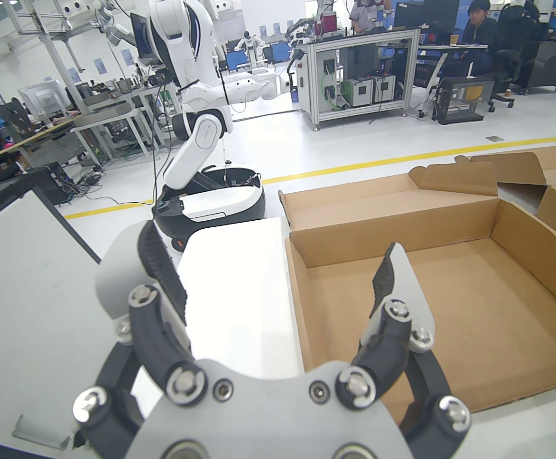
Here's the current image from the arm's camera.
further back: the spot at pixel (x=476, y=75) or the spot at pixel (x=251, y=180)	spot at pixel (x=476, y=75)
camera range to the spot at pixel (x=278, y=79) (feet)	3
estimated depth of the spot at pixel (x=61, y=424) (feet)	1
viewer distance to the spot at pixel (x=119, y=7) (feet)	8
